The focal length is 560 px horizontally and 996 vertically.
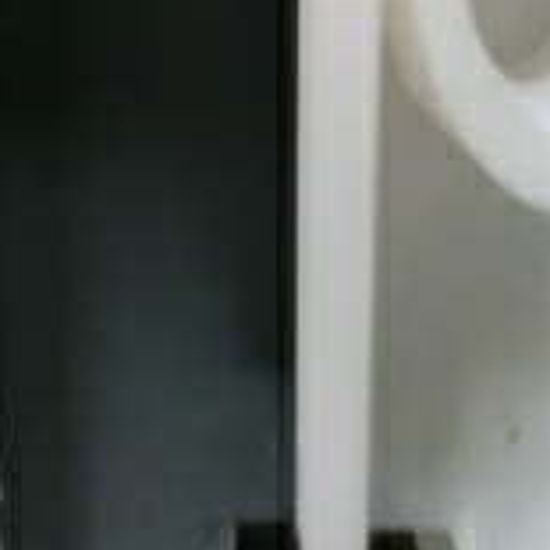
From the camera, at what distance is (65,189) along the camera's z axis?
0.103 m

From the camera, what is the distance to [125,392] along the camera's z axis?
0.107 metres

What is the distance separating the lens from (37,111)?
101 millimetres

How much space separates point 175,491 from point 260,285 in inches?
1.15

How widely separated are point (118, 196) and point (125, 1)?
1.9 centimetres

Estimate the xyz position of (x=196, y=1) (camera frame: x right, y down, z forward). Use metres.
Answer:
(-0.013, -0.026, 0.095)

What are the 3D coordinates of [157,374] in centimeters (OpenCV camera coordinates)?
(-2.2, 1.1, 10.6)

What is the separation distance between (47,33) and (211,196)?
1.28 inches

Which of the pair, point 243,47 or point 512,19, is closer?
point 512,19

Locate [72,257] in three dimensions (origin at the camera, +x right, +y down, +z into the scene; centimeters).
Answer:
(-3.7, -0.2, 10.4)

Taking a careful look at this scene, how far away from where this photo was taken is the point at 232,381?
0.105 m

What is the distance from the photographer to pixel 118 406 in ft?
0.354

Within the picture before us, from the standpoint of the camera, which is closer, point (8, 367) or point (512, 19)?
point (512, 19)

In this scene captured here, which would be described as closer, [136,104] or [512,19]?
[512,19]

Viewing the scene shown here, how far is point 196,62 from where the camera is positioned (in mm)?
97

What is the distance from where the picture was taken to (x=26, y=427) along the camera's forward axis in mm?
110

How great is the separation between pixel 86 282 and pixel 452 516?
2.67 inches

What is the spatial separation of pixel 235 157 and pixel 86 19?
29 millimetres

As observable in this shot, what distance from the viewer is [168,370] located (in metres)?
0.106

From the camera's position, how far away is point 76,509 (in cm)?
11.2
